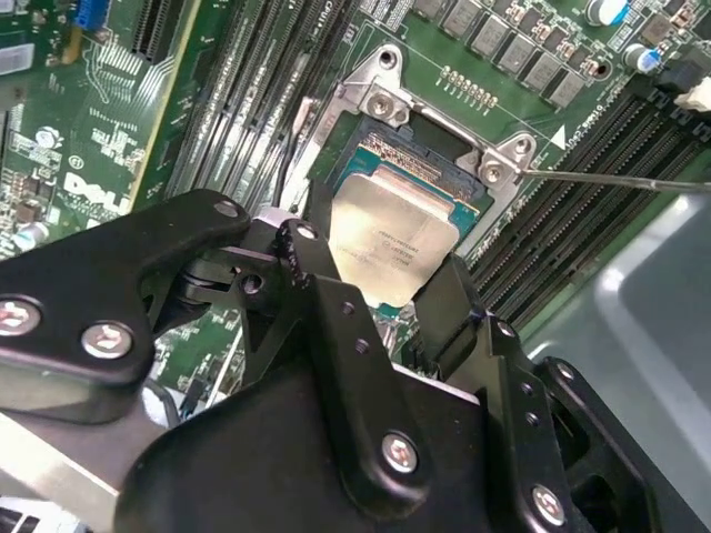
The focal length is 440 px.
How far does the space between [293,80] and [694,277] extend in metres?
0.153

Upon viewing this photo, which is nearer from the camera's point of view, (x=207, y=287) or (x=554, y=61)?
(x=207, y=287)

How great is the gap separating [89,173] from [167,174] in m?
0.037

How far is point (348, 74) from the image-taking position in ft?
0.476

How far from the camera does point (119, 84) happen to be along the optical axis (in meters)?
0.149

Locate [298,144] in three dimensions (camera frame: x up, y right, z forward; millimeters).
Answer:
(43, -20, 158)

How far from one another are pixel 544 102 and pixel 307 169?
3.38 inches

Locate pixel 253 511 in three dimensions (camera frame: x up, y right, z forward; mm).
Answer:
(-30, -12, 53)

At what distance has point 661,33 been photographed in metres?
0.135

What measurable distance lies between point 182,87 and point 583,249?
15.7 cm

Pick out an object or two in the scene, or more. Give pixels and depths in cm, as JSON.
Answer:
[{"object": "cpu", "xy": [391, 238], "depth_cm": 14.4}]

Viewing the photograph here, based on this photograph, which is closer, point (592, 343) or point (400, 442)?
point (400, 442)

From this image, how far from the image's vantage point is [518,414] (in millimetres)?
84

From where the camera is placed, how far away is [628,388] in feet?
0.497

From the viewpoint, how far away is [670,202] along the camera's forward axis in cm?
16.7

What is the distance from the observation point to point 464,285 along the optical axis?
0.449 feet

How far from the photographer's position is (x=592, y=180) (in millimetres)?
127

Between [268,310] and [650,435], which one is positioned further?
[650,435]
